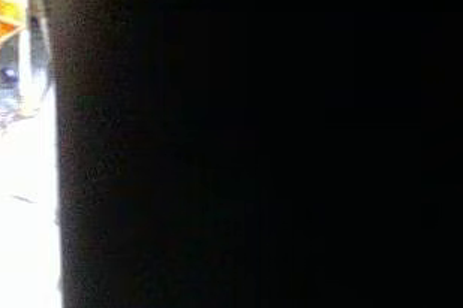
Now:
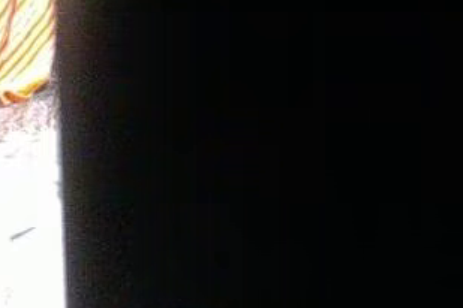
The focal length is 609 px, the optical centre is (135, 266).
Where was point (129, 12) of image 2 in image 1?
on the gripper
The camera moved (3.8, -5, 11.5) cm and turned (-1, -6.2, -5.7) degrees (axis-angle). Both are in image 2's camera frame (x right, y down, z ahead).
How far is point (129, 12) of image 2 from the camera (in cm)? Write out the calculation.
In image 1: it moves with the camera, so can't triangulate
Estimated depth ≈ 5.2 cm
